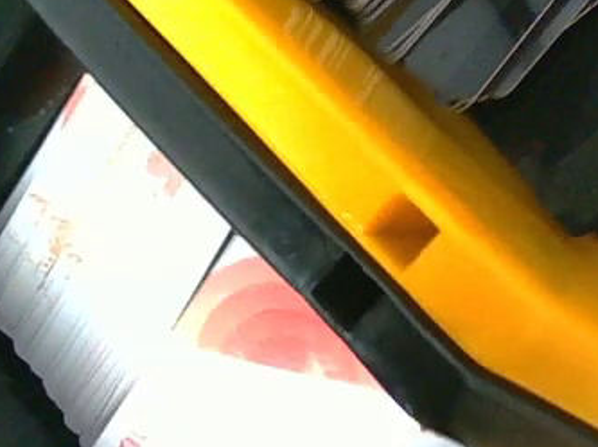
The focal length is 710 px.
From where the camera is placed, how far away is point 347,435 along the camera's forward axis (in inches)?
5.83

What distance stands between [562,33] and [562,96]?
1.2 cm

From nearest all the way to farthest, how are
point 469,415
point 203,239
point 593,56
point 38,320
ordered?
1. point 469,415
2. point 593,56
3. point 203,239
4. point 38,320

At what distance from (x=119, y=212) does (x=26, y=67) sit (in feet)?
0.15

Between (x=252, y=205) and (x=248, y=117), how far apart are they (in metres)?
0.01

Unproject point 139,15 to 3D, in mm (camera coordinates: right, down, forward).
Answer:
(-22, -29, 100)

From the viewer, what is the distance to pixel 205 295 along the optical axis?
161mm

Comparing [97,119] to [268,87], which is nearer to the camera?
[268,87]

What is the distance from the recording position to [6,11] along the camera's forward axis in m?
0.17

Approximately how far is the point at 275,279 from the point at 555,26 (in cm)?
7.5

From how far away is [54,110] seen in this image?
0.630 ft

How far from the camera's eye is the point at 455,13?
0.14 metres

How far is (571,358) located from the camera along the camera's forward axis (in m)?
0.08

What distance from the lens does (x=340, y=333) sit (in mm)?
82

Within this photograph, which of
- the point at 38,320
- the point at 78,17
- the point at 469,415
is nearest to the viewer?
the point at 469,415

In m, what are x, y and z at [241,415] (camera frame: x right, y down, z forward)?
(-0.013, 0.044, 0.156)

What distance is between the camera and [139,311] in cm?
17.0

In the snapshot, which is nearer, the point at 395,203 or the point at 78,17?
the point at 395,203

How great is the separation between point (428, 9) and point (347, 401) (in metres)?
0.08

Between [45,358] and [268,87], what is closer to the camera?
[268,87]

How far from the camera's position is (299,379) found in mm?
151

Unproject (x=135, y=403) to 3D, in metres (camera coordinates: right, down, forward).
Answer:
(-0.040, 0.044, 0.167)

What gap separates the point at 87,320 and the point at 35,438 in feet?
0.10
